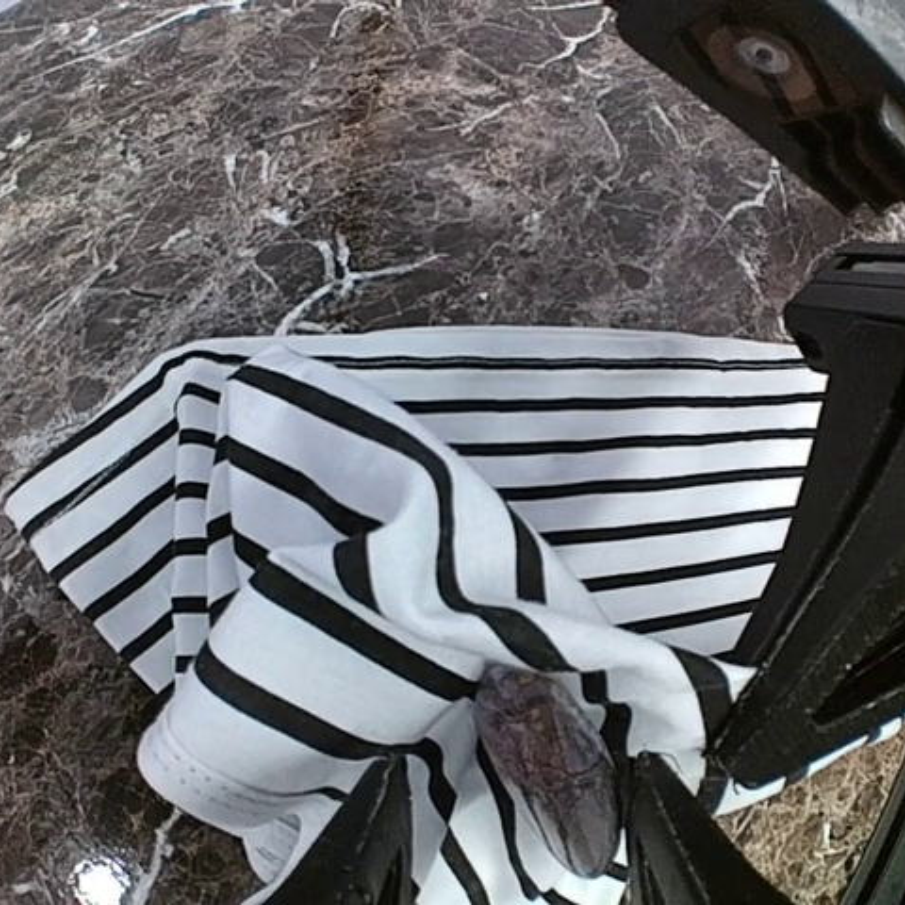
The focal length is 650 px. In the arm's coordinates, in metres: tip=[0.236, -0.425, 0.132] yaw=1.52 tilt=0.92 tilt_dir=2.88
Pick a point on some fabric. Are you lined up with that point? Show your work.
Fabric: at (636, 485)
Going straight down, the gripper lands at: (413, 773)
Error right in the image ≈ 0.085 m
Error up in the image ≈ 0.107 m
Image right, in the arm's axes = (cos(yaw), sin(yaw)) = (cos(1.52), sin(1.52)) = (0.051, 0.999)
Image up, in the arm's axes = (-sin(yaw), cos(yaw)) = (-0.999, 0.051)
Move = error right × image right + error up × image up = 0.085 × (0.051, 0.999) + 0.107 × (-0.999, 0.051) = (-0.103, 0.090) m
New position = tip + move = (0.236, -0.425) + (-0.103, 0.090) = (0.133, -0.335) m
Distance to move = √((-0.103)² + 0.090²) = 0.137 m
Lined up (within 0.02 m)? 0.137 ≥ 0.02, so no
